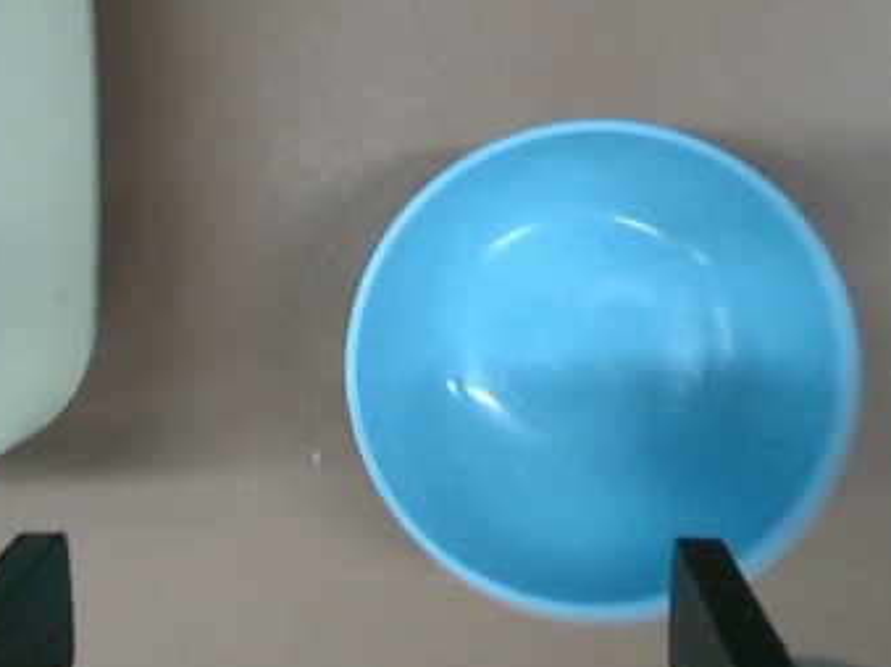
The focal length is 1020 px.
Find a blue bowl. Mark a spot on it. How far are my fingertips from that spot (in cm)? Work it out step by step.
Where the fingertips would meet: pixel (370, 598), depth: about 16.4 cm
Blue bowl: pixel (603, 353), depth: about 30.2 cm
Ahead = object depth - fingertip depth = 30.2 - 16.4 = 13.8 cm
Right of the fingertips: about 6.0 cm
Down from the fingertips: about -2.1 cm
Straight-line distance = sqrt(ahead^2 + right^2 + down^2) = sqrt(13.8^2 + 6.0^2 + (-2.1)^2) = 15.2 cm
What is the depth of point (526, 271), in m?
0.299
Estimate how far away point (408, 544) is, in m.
0.325
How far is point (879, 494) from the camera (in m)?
0.316
